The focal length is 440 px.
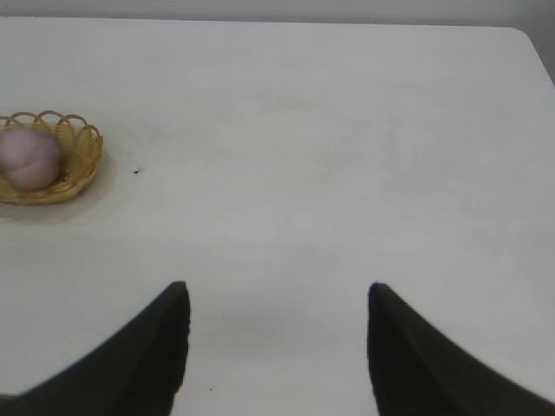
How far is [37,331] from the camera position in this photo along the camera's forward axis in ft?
1.084

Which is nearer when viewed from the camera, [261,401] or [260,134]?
[261,401]

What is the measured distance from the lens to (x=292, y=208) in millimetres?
393

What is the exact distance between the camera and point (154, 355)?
0.092m

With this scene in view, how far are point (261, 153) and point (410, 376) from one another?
0.356 meters

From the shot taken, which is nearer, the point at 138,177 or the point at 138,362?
the point at 138,362

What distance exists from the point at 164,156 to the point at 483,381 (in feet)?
1.289

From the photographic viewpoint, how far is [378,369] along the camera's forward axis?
0.362 feet

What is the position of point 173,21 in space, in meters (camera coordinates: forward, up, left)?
(0.578, 0.229, 0.137)

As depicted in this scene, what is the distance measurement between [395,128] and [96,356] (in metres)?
0.411

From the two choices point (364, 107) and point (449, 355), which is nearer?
point (449, 355)

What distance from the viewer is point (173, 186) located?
16.14 inches

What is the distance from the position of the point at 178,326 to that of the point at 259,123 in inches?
14.45

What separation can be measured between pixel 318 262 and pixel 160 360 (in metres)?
0.271

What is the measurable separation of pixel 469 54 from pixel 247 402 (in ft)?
1.488

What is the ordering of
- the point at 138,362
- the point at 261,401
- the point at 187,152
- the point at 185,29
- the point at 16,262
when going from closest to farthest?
the point at 138,362 → the point at 261,401 → the point at 16,262 → the point at 187,152 → the point at 185,29

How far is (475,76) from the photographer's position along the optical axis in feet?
1.644

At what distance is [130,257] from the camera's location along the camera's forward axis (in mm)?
367

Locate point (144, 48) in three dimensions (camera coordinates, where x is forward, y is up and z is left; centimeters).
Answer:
(53.7, 17.9, 16.3)

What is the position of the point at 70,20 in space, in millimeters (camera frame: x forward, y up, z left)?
(585, 232, 273)

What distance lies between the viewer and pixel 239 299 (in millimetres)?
343

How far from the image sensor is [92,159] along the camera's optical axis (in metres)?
0.397

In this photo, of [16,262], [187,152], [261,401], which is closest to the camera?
[261,401]
